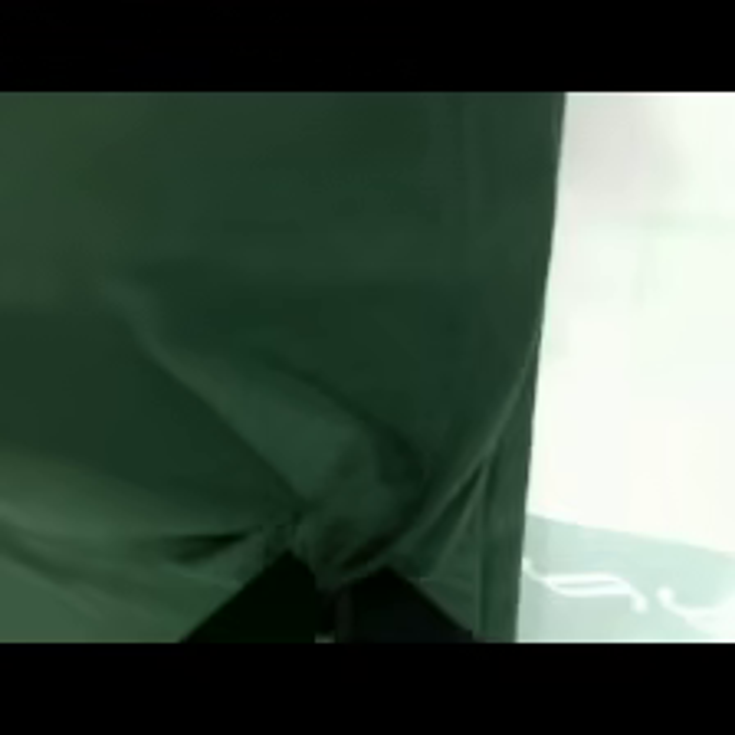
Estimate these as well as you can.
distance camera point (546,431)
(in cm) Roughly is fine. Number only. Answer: 20
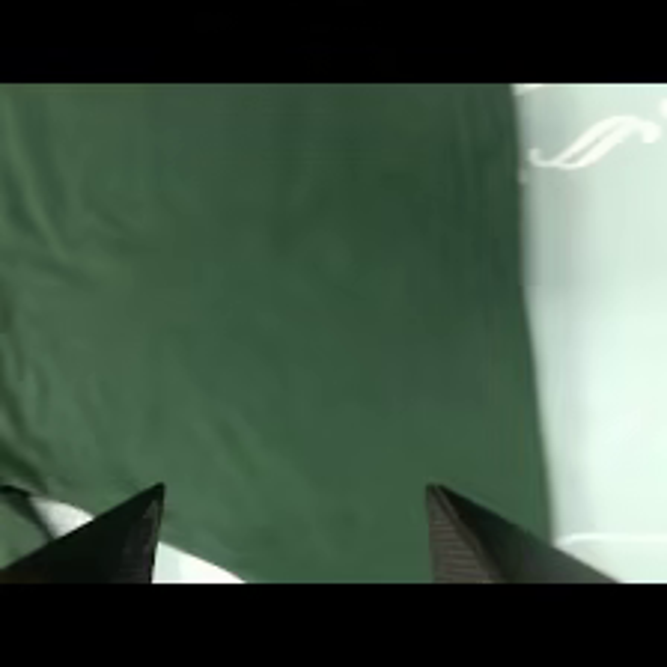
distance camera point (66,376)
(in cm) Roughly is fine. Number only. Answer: 37
